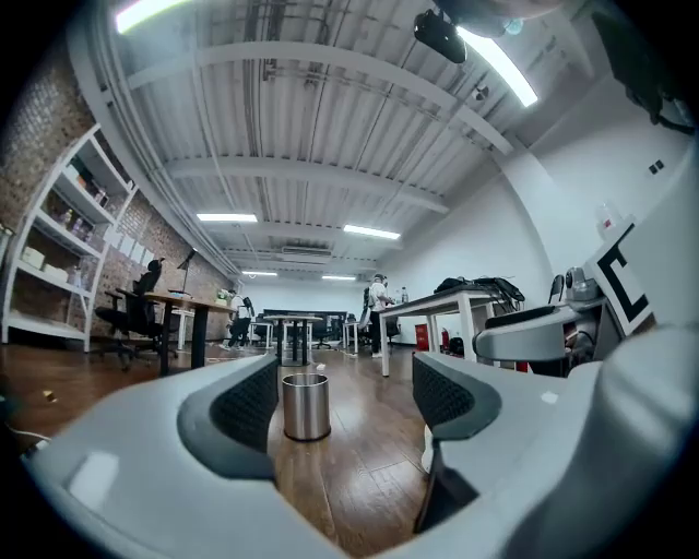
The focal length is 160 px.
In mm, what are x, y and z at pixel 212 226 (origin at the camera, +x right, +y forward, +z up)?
(-3183, 3109, 1143)

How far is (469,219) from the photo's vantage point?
8.404 ft

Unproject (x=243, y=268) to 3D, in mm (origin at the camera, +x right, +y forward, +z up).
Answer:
(-3772, 5273, 264)

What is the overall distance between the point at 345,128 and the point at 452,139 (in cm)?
161.4

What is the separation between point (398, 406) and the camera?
0.90 metres

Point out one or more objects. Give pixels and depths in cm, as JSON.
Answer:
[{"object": "wastebasket", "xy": [306, 405], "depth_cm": 62.9}]

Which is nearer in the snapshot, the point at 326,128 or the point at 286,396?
the point at 286,396

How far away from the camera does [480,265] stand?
238.9 cm

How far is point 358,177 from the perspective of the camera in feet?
8.02

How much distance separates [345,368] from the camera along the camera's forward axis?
217.7 cm

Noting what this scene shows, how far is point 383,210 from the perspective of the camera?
3.38 meters

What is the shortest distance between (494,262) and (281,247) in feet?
17.05

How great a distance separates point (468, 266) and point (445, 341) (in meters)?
1.49

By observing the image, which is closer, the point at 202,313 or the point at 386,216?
the point at 202,313

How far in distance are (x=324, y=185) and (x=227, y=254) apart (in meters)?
3.86

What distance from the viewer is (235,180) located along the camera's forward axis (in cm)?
239.2

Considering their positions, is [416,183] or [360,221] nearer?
[416,183]

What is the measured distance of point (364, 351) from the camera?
159.21 inches
